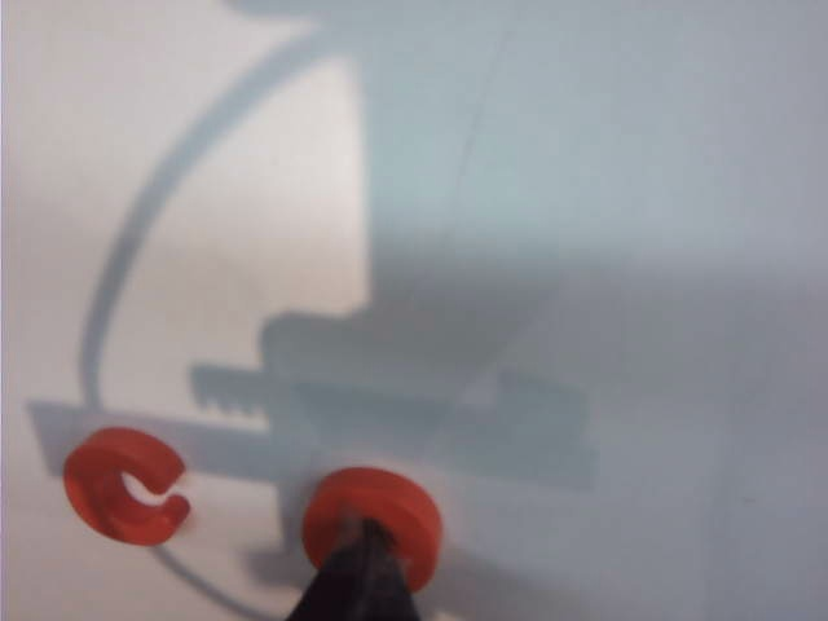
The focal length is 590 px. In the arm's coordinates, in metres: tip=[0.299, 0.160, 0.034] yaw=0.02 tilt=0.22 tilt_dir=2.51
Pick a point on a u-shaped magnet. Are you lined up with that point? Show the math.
U-shaped magnet: pixel (113, 452)
Going straight down, the gripper lands at: (373, 518)
Offset right in the image: about -0.042 m
Offset up in the image: about 0.011 m
Image right, in the arm's axes = (cos(yaw), sin(yaw)) = (cos(0.02), sin(0.02)) = (1.000, 0.020)
Image up, in the arm's axes = (-sin(yaw), cos(yaw)) = (-0.020, 1.000)
Move = offset right * image right + offset up * image up = -0.042 * (1.000, 0.020) + 0.011 * (-0.020, 1.000) = (-0.042, 0.010) m
Target = tip + move = (0.299, 0.160) + (-0.042, 0.010) = (0.257, 0.170) m
Distance to move = sqrt((-0.042)^2 + 0.010^2) = 0.043 m
Lined up (within 0.02 m)? 0.043 >= 0.02, so no
